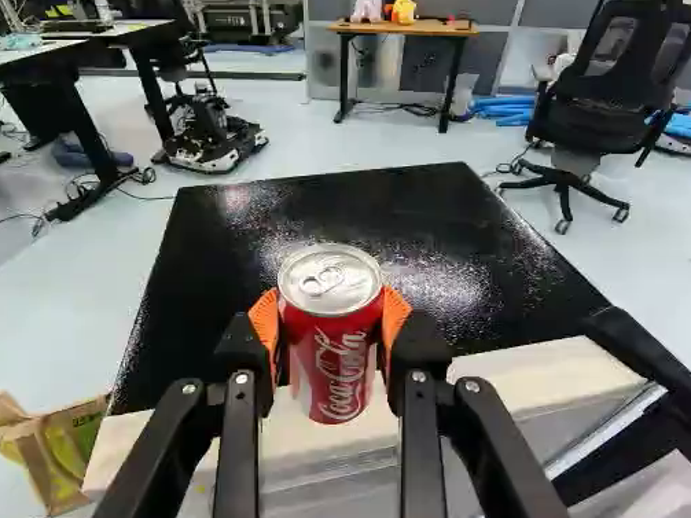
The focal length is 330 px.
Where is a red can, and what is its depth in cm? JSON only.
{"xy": [329, 280], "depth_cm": 17.3}
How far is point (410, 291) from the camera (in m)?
0.338
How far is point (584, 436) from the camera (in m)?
0.335
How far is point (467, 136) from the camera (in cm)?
258.9
